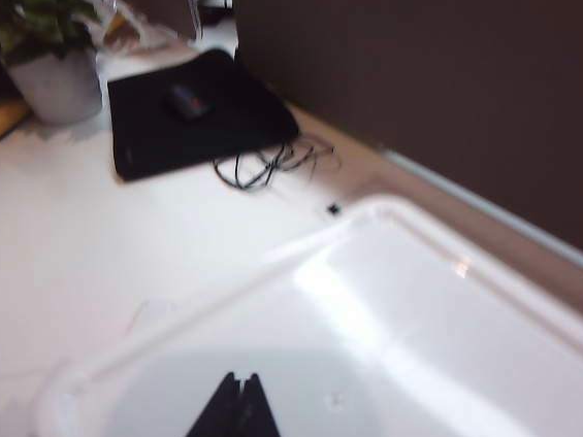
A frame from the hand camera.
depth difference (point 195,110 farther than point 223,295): 27.9 cm
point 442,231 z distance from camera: 54.7 cm
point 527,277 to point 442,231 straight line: 10.1 cm
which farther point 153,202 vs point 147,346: point 153,202
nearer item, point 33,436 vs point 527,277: point 33,436
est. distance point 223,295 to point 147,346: 8.9 cm
